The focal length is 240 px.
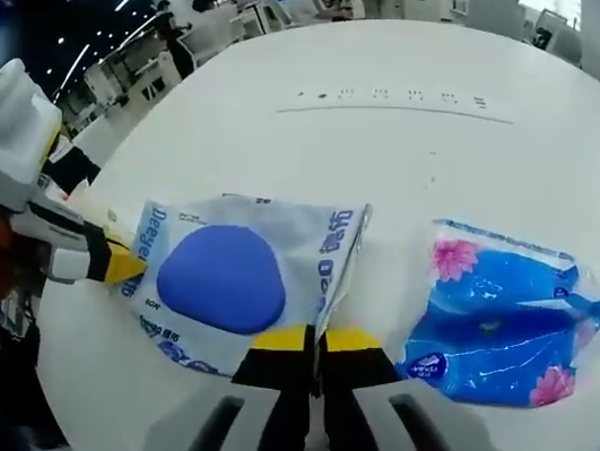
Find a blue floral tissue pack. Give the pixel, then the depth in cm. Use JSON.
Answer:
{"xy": [502, 323], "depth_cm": 7.9}

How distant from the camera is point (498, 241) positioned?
0.120 metres

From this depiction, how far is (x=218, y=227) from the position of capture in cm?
18.1

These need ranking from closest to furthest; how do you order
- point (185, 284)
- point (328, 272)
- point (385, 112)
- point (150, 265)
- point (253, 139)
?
point (328, 272) < point (185, 284) < point (150, 265) < point (385, 112) < point (253, 139)

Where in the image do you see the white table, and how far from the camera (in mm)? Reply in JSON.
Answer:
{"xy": [423, 148], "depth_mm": 180}

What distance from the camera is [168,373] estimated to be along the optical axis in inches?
5.23

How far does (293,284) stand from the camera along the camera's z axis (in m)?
0.143

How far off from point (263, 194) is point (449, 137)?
0.583ft

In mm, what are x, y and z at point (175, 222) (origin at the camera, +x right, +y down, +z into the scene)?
(-116, -3, 201)

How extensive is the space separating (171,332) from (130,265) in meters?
0.075

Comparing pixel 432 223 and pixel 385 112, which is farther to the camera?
pixel 385 112

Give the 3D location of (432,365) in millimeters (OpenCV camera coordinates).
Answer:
(66, 72, 92)

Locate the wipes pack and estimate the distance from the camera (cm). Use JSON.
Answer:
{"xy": [236, 284], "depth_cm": 15.1}

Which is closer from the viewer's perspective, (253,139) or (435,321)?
(435,321)

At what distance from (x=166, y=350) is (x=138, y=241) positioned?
114mm

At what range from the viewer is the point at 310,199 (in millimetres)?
182

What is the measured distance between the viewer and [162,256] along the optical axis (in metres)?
0.190

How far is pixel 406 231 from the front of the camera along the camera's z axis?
0.478 ft

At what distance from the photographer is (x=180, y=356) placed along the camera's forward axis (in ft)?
0.452

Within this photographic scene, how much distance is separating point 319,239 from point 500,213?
5.34 inches
